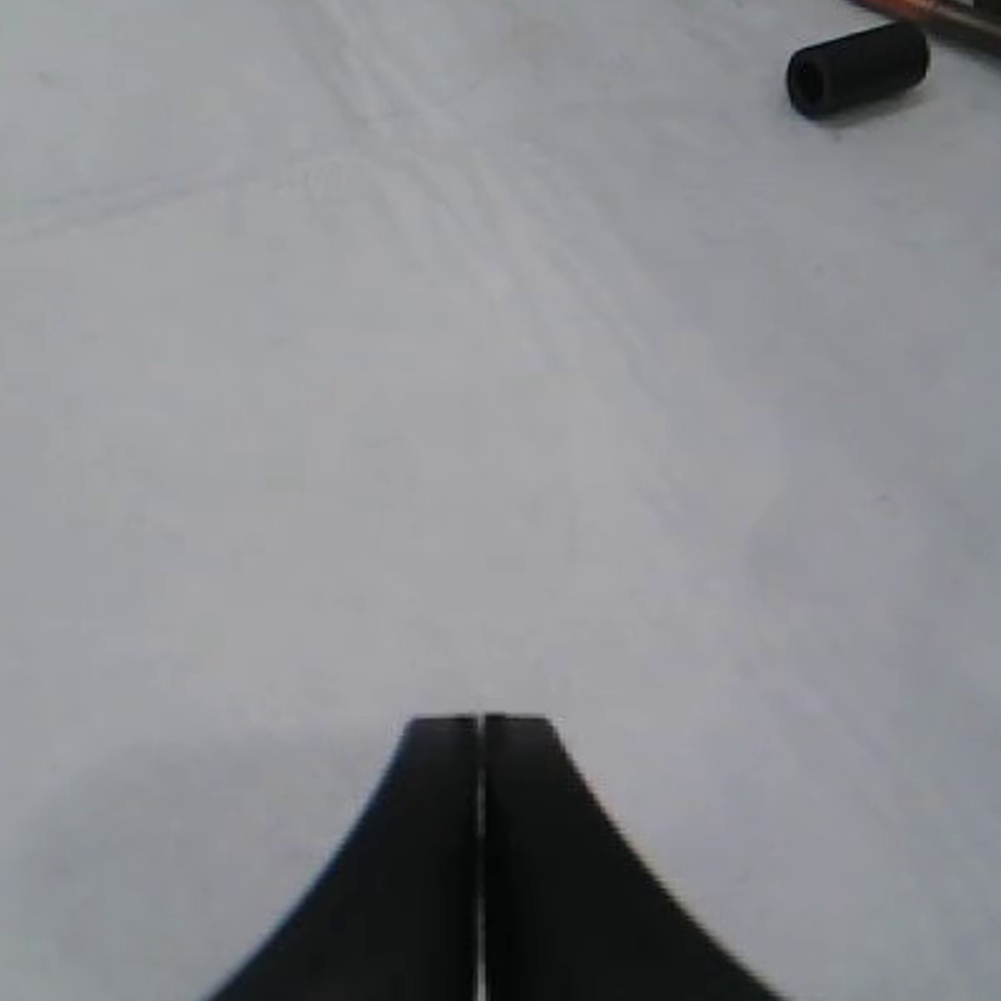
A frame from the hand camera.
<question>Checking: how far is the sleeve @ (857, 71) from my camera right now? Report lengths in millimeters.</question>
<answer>330 millimeters</answer>
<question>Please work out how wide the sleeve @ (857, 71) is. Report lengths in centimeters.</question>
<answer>2.0 centimeters</answer>
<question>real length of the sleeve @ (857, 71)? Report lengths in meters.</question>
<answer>0.039 meters</answer>
